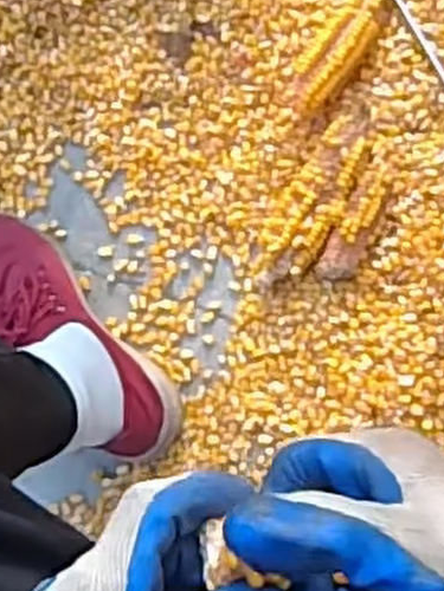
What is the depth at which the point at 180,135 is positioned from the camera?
32.16 inches

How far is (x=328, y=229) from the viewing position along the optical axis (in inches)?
30.11

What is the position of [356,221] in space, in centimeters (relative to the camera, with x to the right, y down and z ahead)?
(10.9, -6.0, 75.4)

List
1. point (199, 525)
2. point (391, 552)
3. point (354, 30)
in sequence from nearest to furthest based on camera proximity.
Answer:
1. point (391, 552)
2. point (199, 525)
3. point (354, 30)

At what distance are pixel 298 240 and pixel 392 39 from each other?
187 millimetres

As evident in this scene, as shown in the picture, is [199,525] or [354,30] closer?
[199,525]

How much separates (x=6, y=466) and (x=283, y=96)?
396 millimetres

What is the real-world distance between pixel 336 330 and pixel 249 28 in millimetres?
271

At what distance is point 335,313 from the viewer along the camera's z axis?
78.4cm

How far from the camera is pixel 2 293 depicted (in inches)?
30.68

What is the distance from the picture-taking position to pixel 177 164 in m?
0.818

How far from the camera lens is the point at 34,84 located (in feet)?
2.713

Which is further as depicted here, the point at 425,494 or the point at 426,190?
the point at 426,190

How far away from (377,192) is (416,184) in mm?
36

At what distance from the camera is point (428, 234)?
75.5 cm

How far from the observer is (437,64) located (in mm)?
753

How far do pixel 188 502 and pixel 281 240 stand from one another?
0.442 meters

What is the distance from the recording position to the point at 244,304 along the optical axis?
31.94 inches

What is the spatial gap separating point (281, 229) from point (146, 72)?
7.43 inches

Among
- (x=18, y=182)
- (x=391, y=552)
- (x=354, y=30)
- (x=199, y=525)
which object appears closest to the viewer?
(x=391, y=552)

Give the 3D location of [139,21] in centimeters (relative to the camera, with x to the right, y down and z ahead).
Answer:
(-7.4, -24.4, 82.2)

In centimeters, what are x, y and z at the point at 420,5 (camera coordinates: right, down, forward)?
(16.5, -24.1, 76.2)
